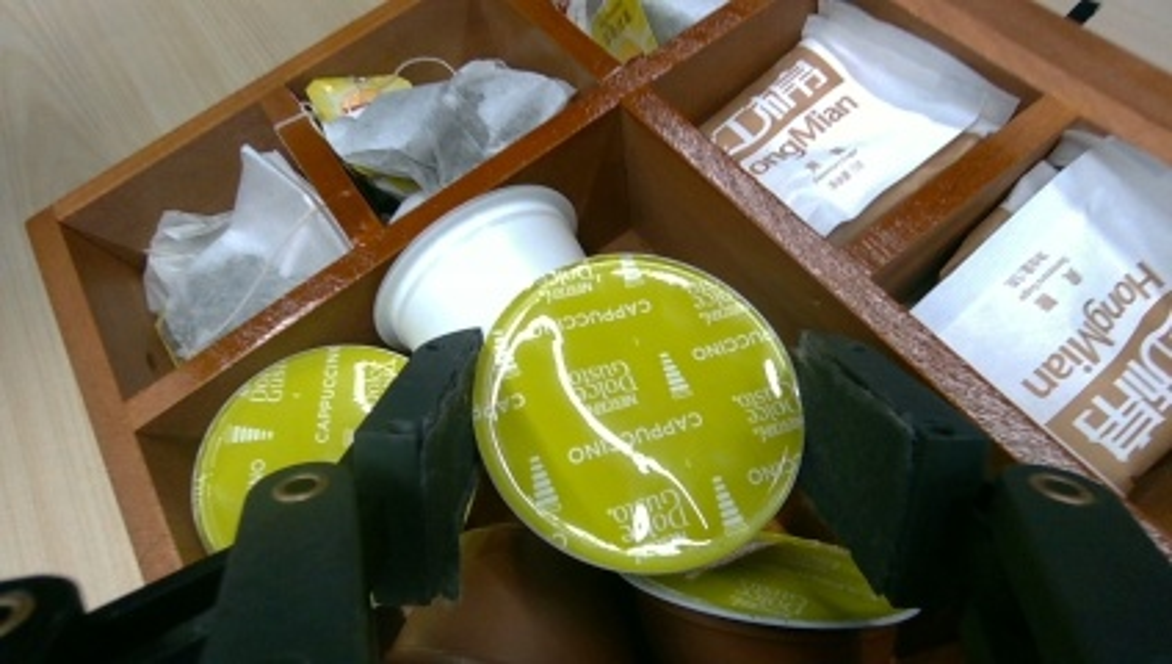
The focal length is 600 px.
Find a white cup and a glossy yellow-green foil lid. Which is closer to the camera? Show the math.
White cup: pixel (501, 242), depth ≈ 12.1 cm
Glossy yellow-green foil lid: pixel (639, 430), depth ≈ 8.2 cm
Compare the depths: 8.2 < 12.1
Closer: glossy yellow-green foil lid
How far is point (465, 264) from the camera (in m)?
0.120
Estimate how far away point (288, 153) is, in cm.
14.6
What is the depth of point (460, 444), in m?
0.079
